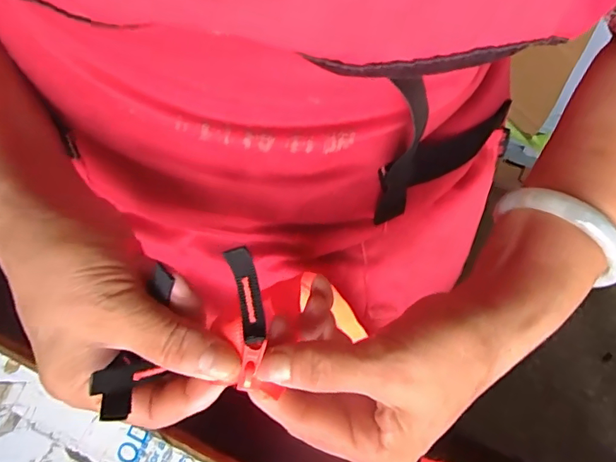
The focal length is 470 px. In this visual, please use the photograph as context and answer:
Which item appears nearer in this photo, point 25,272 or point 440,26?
point 440,26

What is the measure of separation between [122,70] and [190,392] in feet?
0.514

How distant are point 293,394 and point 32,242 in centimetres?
13.3

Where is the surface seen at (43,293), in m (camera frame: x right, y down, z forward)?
(-0.111, 0.026, 0.197)

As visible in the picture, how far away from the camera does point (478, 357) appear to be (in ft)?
0.654

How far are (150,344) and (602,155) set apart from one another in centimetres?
23.8

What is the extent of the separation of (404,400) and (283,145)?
0.140m

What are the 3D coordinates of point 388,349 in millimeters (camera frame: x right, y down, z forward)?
(33, 49, 194)

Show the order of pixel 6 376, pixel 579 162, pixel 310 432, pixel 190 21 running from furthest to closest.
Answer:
pixel 6 376 → pixel 579 162 → pixel 310 432 → pixel 190 21

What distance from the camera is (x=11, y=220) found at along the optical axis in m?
0.204

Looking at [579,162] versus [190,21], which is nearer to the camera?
[190,21]

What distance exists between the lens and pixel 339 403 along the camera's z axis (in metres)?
0.218

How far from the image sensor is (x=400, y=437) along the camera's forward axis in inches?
7.91

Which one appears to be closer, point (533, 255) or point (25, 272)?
point (25, 272)

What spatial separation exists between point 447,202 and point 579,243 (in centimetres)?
12.3

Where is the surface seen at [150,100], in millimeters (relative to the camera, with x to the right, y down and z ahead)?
(-79, -66, 235)

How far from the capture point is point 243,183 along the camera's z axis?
0.270 m

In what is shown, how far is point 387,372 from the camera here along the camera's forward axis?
190 mm

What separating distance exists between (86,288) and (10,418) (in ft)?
0.562

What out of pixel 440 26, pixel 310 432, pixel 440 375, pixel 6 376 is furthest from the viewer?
pixel 6 376

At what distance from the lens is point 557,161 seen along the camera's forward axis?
26.3 centimetres

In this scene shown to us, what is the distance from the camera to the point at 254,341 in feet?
0.701

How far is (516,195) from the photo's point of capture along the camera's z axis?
25.0cm
